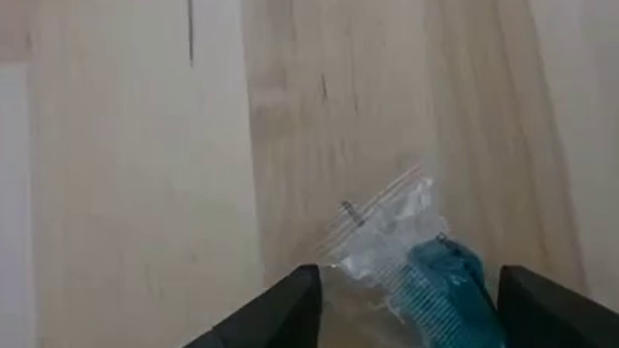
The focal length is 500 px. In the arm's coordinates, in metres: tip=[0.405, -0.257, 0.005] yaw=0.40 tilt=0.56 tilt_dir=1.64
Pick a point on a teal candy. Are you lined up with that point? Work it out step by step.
Teal candy: pixel (453, 334)
Where the gripper would land: (412, 287)
Gap right in the picture: about 0.007 m
Gap up in the picture: about -0.009 m
Picture right, in the arm's axes = (cos(yaw), sin(yaw)) = (cos(0.40), sin(0.40)) = (0.921, 0.389)
Picture up, in the arm's axes = (-sin(yaw), cos(yaw)) = (-0.389, 0.921)
Move = gap right * picture right + gap up * picture up = 0.007 * (0.921, 0.389) + (-0.009) * (-0.389, 0.921) = (0.010, -0.006) m
Goal = tip + move = (0.405, -0.257) + (0.010, -0.006) = (0.415, -0.263) m
Length of the move = sqrt(0.010^2 + (-0.006)^2) = 0.012 m
Lined up (within 0.02 m)? 0.012 < 0.02, so yes
